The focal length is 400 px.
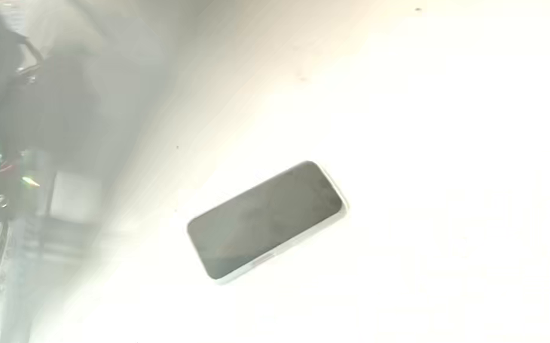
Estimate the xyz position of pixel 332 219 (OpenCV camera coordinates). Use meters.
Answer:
(0.058, 0.046, 0.395)

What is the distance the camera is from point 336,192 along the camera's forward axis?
0.41 meters

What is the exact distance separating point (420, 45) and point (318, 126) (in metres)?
0.18

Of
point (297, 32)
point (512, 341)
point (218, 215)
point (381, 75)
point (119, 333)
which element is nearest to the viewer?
point (512, 341)

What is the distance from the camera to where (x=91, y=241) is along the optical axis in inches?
16.04

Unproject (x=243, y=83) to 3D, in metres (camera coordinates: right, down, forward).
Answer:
(-0.038, -0.098, 0.522)

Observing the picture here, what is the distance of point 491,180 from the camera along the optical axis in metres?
0.41

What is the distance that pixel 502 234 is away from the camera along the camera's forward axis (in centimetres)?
37.0

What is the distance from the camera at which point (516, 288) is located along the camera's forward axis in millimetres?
337

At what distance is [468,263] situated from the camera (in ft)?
1.16

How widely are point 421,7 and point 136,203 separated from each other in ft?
1.47

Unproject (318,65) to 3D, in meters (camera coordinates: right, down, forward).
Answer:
(0.057, -0.121, 0.530)

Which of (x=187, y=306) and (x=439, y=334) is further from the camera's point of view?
(x=187, y=306)

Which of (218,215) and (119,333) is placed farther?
(218,215)

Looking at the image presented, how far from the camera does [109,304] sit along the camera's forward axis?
1.200ft

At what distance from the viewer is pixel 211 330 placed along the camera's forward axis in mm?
341

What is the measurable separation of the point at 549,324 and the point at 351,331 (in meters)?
0.17

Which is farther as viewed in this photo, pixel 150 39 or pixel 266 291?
pixel 150 39

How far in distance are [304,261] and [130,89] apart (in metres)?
0.32

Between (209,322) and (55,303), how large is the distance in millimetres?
151

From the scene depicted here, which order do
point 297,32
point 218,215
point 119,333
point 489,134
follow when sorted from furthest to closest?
point 297,32, point 489,134, point 218,215, point 119,333

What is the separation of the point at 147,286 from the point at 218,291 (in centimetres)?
6.9

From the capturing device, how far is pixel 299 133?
1.530 feet
